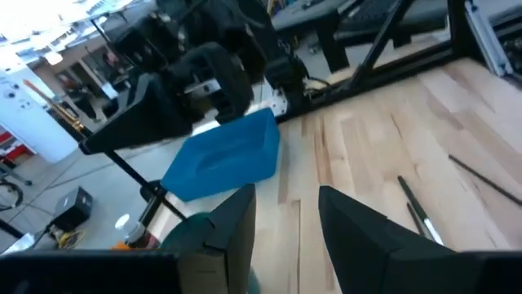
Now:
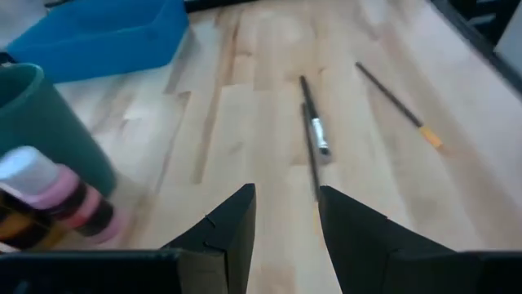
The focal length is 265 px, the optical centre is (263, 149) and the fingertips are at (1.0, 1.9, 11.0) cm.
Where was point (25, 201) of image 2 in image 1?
out of view
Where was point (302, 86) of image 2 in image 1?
[402, 186]
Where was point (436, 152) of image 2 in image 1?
out of view
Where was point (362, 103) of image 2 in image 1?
[469, 197]
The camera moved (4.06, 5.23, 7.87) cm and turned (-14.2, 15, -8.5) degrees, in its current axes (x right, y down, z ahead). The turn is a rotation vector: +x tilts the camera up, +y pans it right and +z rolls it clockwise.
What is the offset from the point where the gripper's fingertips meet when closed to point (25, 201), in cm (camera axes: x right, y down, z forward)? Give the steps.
Same point in image 1: out of view, so can't triangulate
Depth by eye ≈ 18.3 cm
Right of the camera ≈ -16.6 cm
Down from the camera ≈ 3.6 cm
Offset = (right, down, depth) - fingertips = (-16.6, 3.6, 18.3) - (1.0, 1.9, 11.0) = (-17.6, 1.7, 7.3) cm
Is that point where the fingertips would close? no
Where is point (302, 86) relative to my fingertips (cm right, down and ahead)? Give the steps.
Same point in image 1: (402, 186)
Lens distortion: small
Without the rotation = (402, 186) rotated by (14.2, -15, 8.5) degrees = (320, 133)
Disparity in y = 133 - 86 = 47 px
Pixels from centre = 133 - 149 = -16 px
Depth = (focal length * move down - pixels from centre * move ahead) / disparity = (265 * 5.23 - (-16) * 7.87) / 47 = (1385.95 - (-125.92)) / 47 = 1511.87 / 47 = 32.2 cm
Right of the camera = (x - centre x) * depth / focal length = (302 - 263) * 32.2 / 265 = 4.7 cm
Down from the camera = (y - centre y) * depth / focal length = (86 - 149) * 32.2 / 265 = -7.7 cm
Offset = (right, down, depth) - fingertips = (4.7, -7.7, 32.2) - (1.0, 1.9, 11.0) = (3.7, -9.6, 21.2) cm
Is that point where the fingertips would close? no
